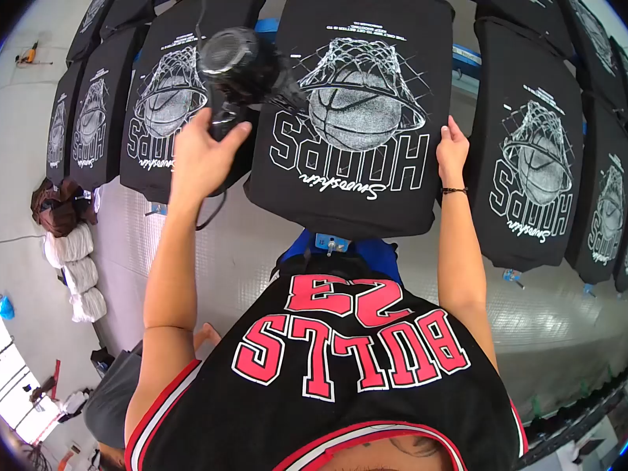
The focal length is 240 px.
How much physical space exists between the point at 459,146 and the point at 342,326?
15.21 inches

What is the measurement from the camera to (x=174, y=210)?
0.817 ft

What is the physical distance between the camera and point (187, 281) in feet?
0.956

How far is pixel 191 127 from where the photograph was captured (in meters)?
0.240

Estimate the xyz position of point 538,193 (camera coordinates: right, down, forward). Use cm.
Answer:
(57.6, -11.0, 40.9)

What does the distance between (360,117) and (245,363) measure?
0.471 meters

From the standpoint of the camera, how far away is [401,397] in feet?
0.521

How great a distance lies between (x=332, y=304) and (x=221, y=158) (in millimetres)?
226

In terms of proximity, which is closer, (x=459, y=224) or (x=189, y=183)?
(x=189, y=183)

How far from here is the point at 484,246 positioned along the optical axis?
0.480 meters

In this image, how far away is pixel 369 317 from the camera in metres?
0.316

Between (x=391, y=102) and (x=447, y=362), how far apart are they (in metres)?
0.470

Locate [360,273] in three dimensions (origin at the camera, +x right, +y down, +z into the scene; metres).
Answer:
(0.101, 0.083, 0.517)

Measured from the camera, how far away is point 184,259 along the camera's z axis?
0.277m

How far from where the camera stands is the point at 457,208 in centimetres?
36.3

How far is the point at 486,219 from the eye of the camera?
461 millimetres

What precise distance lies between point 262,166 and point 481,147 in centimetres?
50.8

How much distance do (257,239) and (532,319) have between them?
93.08 inches

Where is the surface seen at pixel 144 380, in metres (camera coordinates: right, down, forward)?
(-0.202, 0.171, 0.194)
